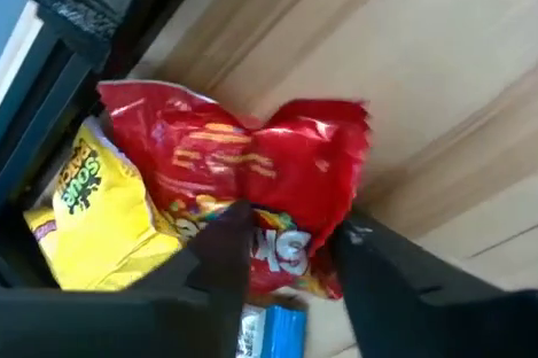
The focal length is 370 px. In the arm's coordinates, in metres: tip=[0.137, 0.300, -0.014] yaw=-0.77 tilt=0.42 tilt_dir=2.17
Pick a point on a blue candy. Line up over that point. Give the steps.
Blue candy: pixel (272, 329)
Going straight down, the gripper lands at: (297, 219)
Gap right in the image: about -0.005 m
Gap up in the image: about -0.035 m
Image right, in the arm's axes = (cos(yaw), sin(yaw)) = (cos(-0.77), sin(-0.77)) = (0.718, -0.696)
Image up, in the arm's axes = (-sin(yaw), cos(yaw)) = (0.696, 0.718)
Move = gap right * image right + gap up * image up = -0.005 * (0.718, -0.696) + (-0.035) * (0.696, 0.718) = (-0.028, -0.022) m
Target = tip + move = (0.137, 0.300) + (-0.028, -0.022) = (0.109, 0.278) m
Distance to move = sqrt((-0.028)^2 + (-0.022)^2) = 0.036 m
Already lined up (within 0.02 m)? 0.036 >= 0.02, so no
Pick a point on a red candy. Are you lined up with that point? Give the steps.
Red candy: pixel (236, 169)
Going straight down, the gripper lands at: (297, 219)
Gap right in the image: about -0.011 m
Gap up in the image: about 0.019 m
Image right, in the arm's axes = (cos(yaw), sin(yaw)) = (cos(-0.77), sin(-0.77)) = (0.718, -0.696)
Image up, in the arm's axes = (-sin(yaw), cos(yaw)) = (0.696, 0.718)
Move = gap right * image right + gap up * image up = -0.011 * (0.718, -0.696) + 0.019 * (0.696, 0.718) = (0.005, 0.021) m
Target = tip + move = (0.137, 0.300) + (0.005, 0.021) = (0.142, 0.321) m
Distance to move = sqrt(0.005^2 + 0.021^2) = 0.022 m
Lined up (within 0.02 m)? 0.022 >= 0.02, so no
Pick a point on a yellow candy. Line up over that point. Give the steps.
Yellow candy: pixel (95, 215)
Going straight down, the gripper lands at: (297, 219)
Gap right in the image: about -0.057 m
Gap up in the image: about -0.001 m
Image right, in the arm's axes = (cos(yaw), sin(yaw)) = (cos(-0.77), sin(-0.77)) = (0.718, -0.696)
Image up, in the arm's axes = (-sin(yaw), cos(yaw)) = (0.696, 0.718)
Move = gap right * image right + gap up * image up = -0.057 * (0.718, -0.696) + (-0.001) * (0.696, 0.718) = (-0.042, 0.039) m
Target = tip + move = (0.137, 0.300) + (-0.042, 0.039) = (0.095, 0.339) m
Distance to move = sqrt((-0.042)^2 + 0.039^2) = 0.057 m
Already lined up (within 0.02 m)? 0.057 >= 0.02, so no
